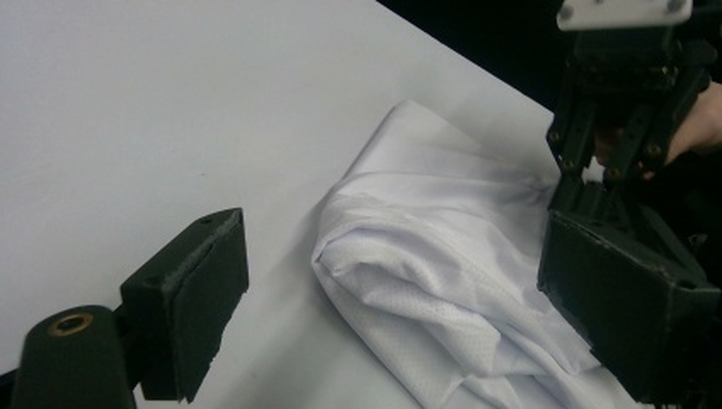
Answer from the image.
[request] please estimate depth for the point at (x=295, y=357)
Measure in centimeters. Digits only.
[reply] 14.6
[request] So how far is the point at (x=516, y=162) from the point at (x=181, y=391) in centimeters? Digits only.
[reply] 32.5
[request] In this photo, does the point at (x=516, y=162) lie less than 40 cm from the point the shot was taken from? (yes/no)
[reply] yes
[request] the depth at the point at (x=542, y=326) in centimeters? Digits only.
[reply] 16.9
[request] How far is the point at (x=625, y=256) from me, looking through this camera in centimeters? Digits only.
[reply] 7.2
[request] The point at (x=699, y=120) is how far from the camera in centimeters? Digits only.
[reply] 20.8
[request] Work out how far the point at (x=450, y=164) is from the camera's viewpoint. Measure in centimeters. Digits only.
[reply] 28.6
